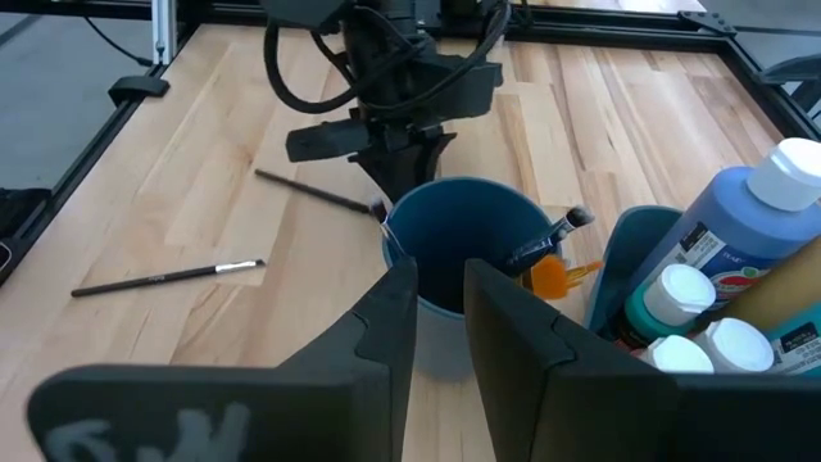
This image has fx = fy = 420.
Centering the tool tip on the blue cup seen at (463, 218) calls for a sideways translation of 0.021 m to the right.
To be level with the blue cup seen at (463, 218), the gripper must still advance 0.128 m.
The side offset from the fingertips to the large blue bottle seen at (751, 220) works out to 0.152 m to the right.
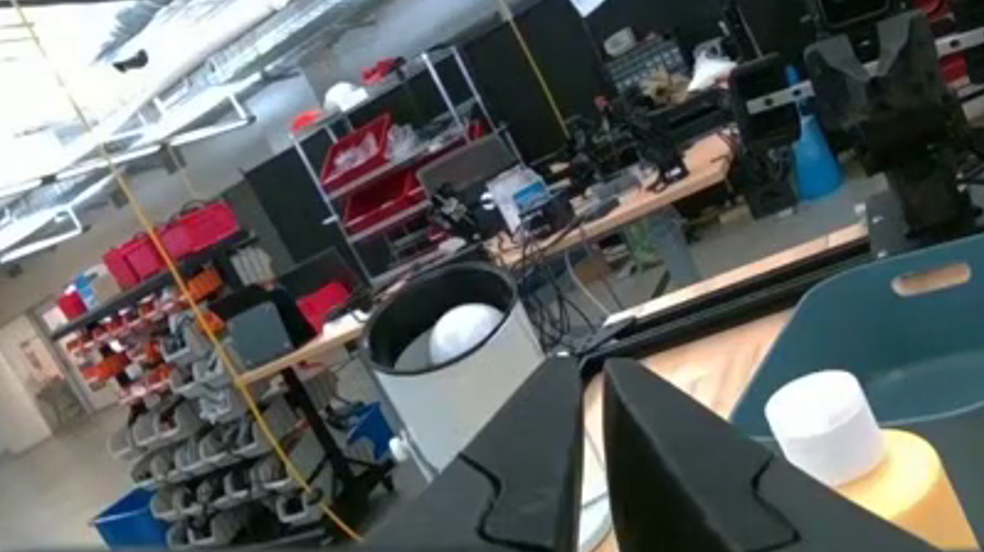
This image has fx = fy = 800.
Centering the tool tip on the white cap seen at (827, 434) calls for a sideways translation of 0.073 m to the right.
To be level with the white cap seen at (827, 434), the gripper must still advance 0.091 m.
